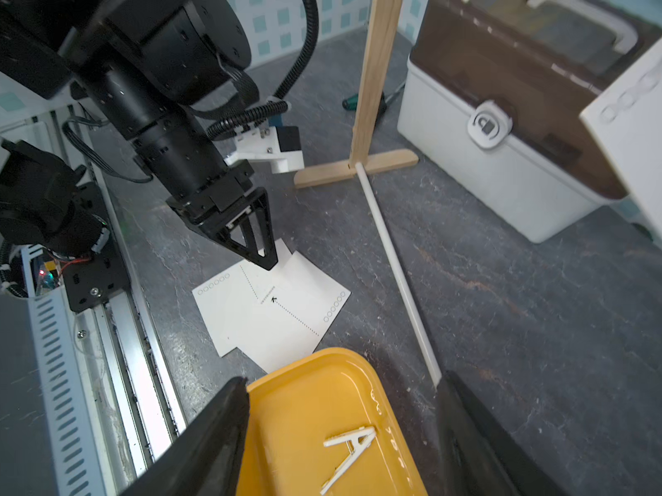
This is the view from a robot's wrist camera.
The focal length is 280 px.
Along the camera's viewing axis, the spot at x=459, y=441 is 73mm out.
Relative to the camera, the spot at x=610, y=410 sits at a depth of 342mm.
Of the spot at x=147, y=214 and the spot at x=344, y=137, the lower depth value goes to the spot at x=147, y=214.
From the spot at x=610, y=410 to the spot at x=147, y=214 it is 692mm.
